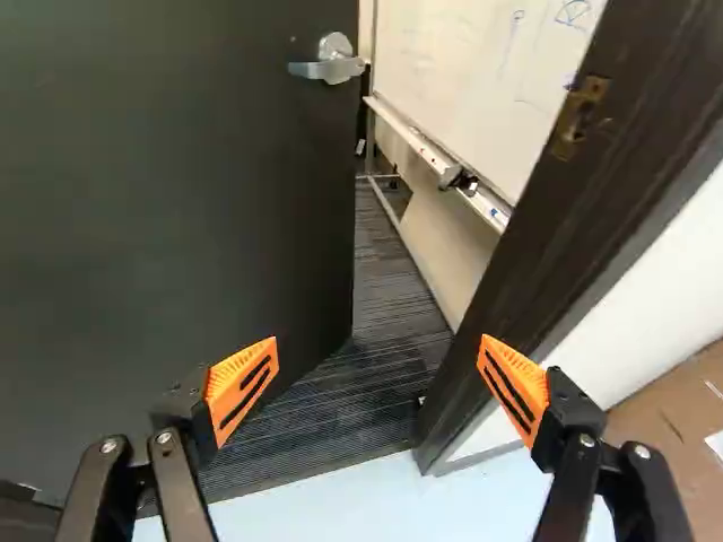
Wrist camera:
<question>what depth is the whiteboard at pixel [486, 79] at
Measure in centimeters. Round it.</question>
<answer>81 centimeters</answer>
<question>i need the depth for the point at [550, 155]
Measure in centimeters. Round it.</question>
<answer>29 centimeters</answer>
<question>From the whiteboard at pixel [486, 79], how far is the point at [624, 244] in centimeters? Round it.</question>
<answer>83 centimeters</answer>
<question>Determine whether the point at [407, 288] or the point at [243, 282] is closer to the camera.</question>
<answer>the point at [243, 282]</answer>
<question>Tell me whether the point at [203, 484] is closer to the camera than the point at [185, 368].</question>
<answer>no</answer>
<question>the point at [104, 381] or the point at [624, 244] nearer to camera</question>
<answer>the point at [624, 244]</answer>
